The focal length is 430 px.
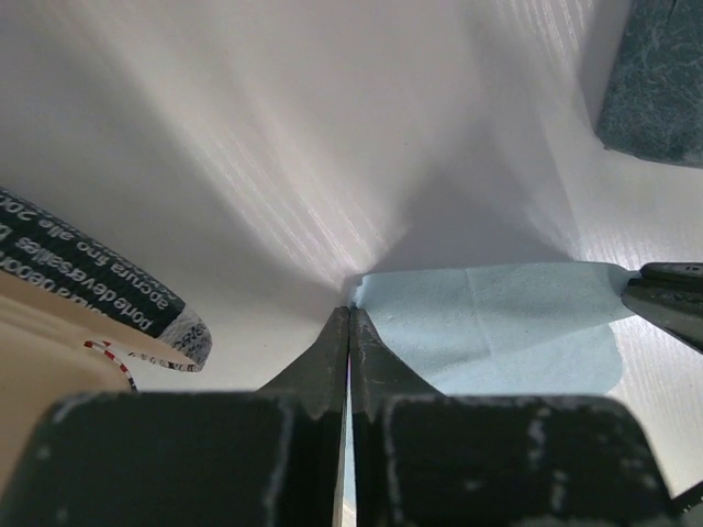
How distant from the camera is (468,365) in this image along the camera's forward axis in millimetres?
177

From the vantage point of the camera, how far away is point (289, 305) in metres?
0.146

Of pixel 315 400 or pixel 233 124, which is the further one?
pixel 233 124

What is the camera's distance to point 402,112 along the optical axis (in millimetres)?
128

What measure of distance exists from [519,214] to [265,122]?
92 mm

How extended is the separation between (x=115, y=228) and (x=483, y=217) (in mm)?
117

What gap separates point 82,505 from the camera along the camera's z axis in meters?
0.030

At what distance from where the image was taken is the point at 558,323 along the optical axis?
0.573ft

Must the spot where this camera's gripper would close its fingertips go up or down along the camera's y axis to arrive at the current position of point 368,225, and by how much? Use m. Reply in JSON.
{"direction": "up", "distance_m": 0.031}

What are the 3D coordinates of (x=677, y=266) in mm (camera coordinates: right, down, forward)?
(82, 0, 108)

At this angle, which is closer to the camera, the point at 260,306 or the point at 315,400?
the point at 315,400

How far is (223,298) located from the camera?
139 mm

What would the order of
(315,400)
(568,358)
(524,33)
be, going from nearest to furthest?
(315,400), (524,33), (568,358)

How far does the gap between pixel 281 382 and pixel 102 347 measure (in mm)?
75

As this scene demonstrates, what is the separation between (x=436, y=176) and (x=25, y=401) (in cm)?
14.3

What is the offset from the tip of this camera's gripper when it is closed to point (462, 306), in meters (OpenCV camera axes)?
(0.043, -0.002, 0.015)

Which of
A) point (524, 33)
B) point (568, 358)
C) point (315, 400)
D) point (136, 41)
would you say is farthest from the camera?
point (568, 358)

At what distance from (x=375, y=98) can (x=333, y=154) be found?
0.066 ft

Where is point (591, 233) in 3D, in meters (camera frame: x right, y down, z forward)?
(0.090, -0.013, 0.162)

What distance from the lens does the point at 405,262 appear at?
0.489ft

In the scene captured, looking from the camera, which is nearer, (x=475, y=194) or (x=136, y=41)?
(x=136, y=41)

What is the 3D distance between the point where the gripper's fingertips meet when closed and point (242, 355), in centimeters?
4.0

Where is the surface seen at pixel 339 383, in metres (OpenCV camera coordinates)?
(-0.003, 0.023, 0.085)

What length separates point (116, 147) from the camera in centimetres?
11.5

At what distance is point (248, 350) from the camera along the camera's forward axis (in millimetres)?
149

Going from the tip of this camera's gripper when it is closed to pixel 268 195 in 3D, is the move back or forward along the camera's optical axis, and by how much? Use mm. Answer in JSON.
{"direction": "back", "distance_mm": 20}
